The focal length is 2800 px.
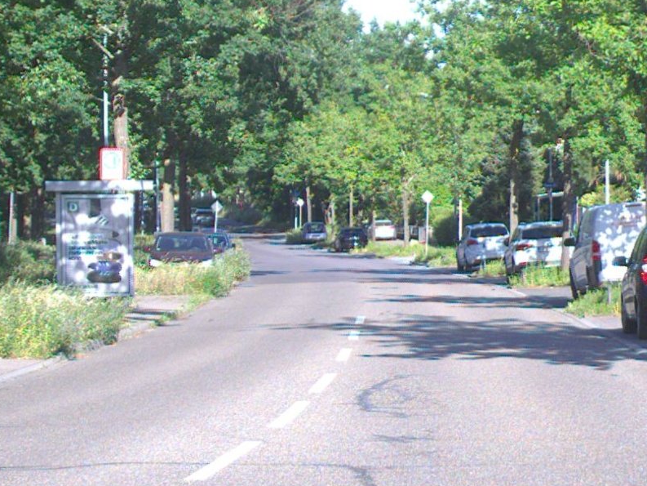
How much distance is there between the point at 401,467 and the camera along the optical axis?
17478 millimetres

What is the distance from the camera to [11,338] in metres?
33.8

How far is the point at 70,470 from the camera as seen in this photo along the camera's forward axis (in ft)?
57.7

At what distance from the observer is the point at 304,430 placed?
66.6 ft

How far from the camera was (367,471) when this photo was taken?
17.1m

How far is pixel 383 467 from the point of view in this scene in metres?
17.4

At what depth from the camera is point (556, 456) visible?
60.0 feet
